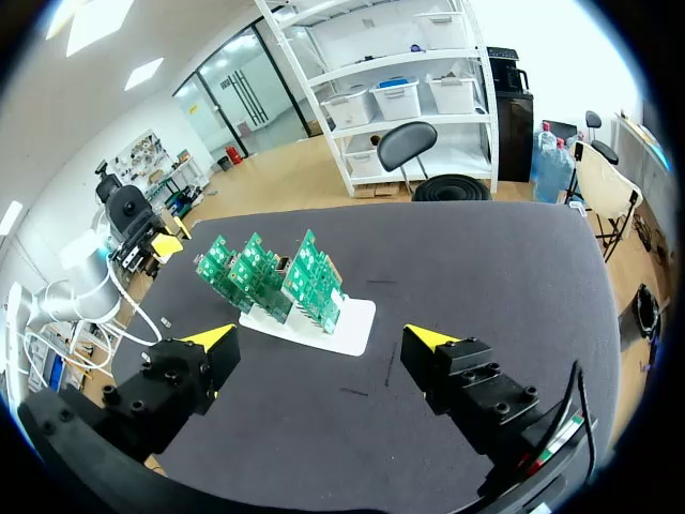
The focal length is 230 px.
Question: How much extra distance from the camera does pixel <285, 119> have compared with pixel <280, 369> (cm)? No need to be exact.
Answer: 290cm.

Question: Of pixel <396, 213> and pixel <303, 213>, which sits deeper in the scene?
Answer: Pixel <303, 213>.

Question: How far are pixel <363, 119> and pixel <298, 338> from each other (cm)? No need to be exact.
Answer: 135cm.

Question: what is distance of pixel <363, 119> to the camera
Use cm. No need to be exact.
Answer: 123cm.

Question: For pixel <298, 338> and pixel <311, 409>, whose distance to the camera is larger?
Answer: Pixel <298, 338>.

Question: Tell me the distance between pixel <280, 369> and pixel <285, 119>. Use cm. No need to be exact.
Answer: 375cm.

